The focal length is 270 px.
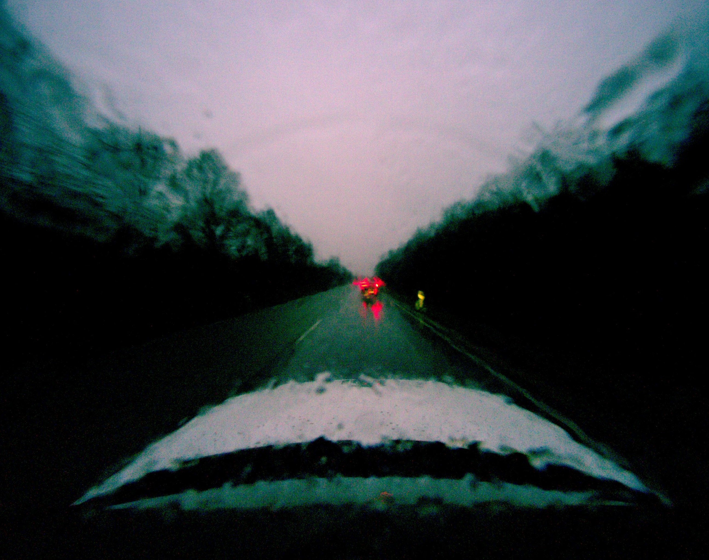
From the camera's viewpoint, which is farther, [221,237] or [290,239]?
[290,239]

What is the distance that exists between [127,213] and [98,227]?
7.58 meters

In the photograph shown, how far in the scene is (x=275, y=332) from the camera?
798 centimetres

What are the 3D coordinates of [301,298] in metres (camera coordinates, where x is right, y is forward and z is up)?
(-5.17, 23.57, -1.73)

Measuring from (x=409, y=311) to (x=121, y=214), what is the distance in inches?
723

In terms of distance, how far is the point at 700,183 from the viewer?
9.36 metres

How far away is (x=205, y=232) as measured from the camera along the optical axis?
908 inches

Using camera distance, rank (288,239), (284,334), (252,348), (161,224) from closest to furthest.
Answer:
(252,348) < (284,334) < (161,224) < (288,239)

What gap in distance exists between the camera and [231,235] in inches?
888

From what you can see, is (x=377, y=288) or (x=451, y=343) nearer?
(x=451, y=343)

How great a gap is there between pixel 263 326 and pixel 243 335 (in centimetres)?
148

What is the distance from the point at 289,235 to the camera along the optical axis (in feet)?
132

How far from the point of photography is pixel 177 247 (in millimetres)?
14703

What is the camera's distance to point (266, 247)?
31.0m

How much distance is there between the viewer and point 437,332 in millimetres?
7580

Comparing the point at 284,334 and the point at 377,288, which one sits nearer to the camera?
the point at 284,334

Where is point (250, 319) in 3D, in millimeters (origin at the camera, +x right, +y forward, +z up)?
(-4289, 10475, -1613)

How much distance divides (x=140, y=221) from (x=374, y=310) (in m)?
17.5

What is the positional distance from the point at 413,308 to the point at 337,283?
5117cm

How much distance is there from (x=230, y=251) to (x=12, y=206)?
1280cm

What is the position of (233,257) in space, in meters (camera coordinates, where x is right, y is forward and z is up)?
(-10.37, 21.76, 1.72)

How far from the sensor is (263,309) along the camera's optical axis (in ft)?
48.3

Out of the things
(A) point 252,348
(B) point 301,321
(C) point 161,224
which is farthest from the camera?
(C) point 161,224
